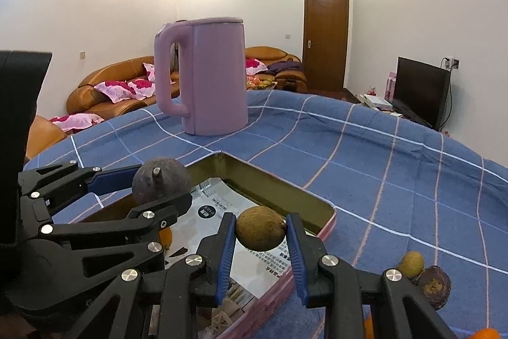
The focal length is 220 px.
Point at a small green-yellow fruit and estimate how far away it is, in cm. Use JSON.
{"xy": [259, 229], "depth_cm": 10.5}
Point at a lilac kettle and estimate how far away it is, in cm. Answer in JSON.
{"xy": [212, 107], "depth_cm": 36.7}
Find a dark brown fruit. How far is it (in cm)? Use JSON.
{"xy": [425, 281], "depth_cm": 11.6}
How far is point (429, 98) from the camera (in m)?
1.15
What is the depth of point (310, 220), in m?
0.19
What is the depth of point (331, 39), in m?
3.50
